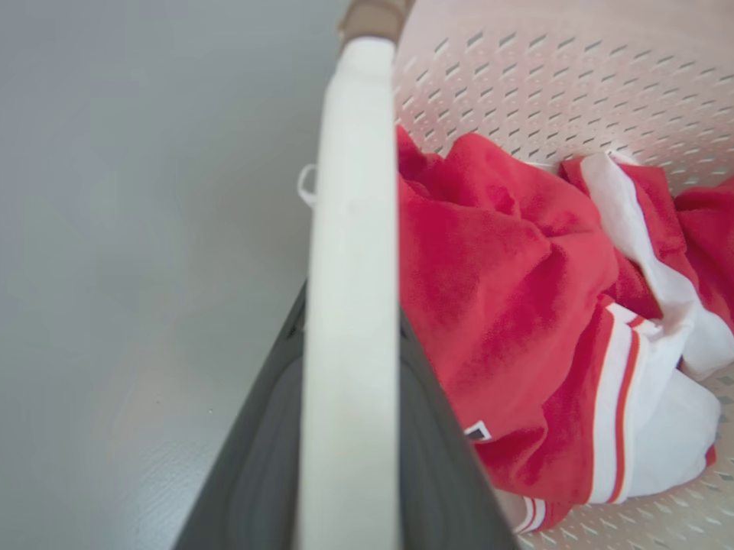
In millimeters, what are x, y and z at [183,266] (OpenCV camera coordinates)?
(-113, -5, 220)

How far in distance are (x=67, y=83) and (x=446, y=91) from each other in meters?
0.22

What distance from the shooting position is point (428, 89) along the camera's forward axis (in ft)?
0.54

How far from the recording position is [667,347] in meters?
0.17

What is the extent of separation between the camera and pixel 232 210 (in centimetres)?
22.1

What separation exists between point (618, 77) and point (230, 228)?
0.22 m

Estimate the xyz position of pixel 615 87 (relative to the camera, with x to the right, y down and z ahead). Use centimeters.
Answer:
(12.2, -9.2, 18.6)

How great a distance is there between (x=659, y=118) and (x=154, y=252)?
0.961 ft

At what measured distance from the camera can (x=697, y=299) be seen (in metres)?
0.18

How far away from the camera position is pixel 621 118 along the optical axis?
0.665ft

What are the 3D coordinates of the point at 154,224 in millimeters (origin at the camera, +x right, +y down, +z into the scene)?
(-130, -31, 217)

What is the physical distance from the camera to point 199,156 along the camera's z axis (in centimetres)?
21.7

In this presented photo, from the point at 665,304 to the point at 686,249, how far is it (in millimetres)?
44

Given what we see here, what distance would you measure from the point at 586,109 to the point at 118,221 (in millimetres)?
269

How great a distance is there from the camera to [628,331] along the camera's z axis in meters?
0.17

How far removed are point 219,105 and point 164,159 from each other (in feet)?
0.15

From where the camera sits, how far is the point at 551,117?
19.9 centimetres

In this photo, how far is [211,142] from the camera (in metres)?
0.22
